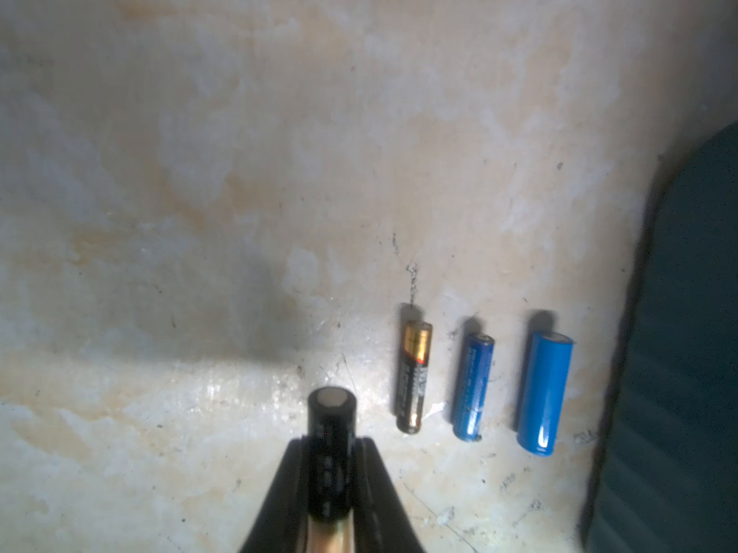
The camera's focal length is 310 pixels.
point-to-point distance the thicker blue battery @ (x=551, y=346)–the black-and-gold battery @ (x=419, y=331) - 0.055 metres.
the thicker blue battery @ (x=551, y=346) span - 0.049 metres.
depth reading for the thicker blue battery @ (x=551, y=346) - 0.123 metres.
